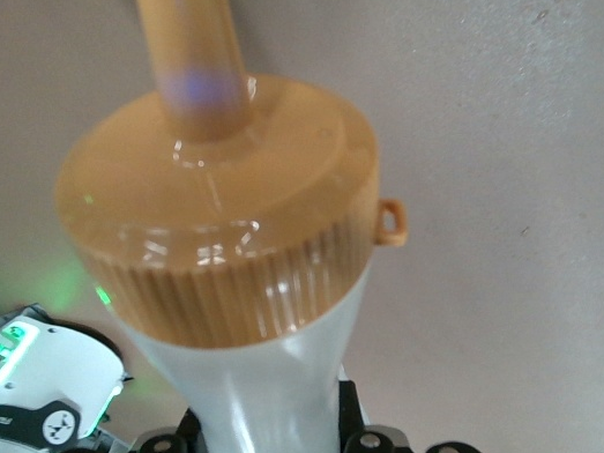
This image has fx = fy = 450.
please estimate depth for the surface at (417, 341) about 51 centimeters
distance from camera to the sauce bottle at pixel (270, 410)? about 11 centimeters
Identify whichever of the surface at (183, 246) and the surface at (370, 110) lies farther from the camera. the surface at (370, 110)
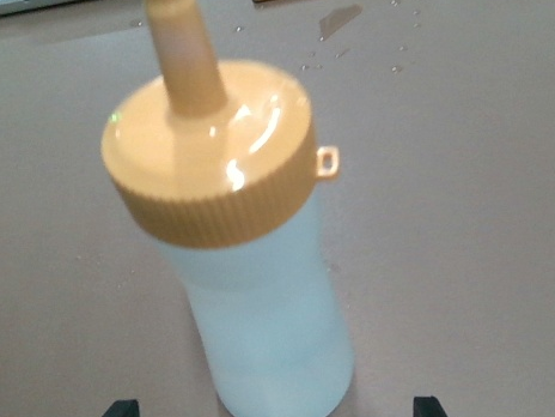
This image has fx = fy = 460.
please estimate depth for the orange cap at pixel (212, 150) about 11 centimeters
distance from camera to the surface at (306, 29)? about 45 centimeters
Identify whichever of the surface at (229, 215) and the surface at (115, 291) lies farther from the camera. the surface at (115, 291)
